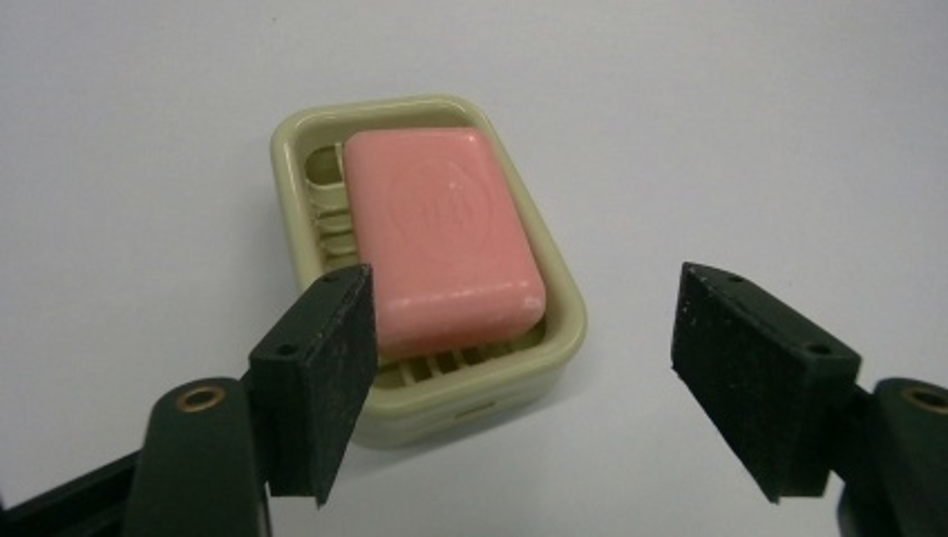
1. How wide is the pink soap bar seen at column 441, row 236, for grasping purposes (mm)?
Around 51 millimeters, I'd say.
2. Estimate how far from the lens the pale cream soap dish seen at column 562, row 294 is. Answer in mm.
About 158 millimeters from the camera.
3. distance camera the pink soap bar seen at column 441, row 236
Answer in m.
About 0.147 meters.
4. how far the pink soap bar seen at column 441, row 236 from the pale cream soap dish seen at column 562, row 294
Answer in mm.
About 44 millimeters apart.
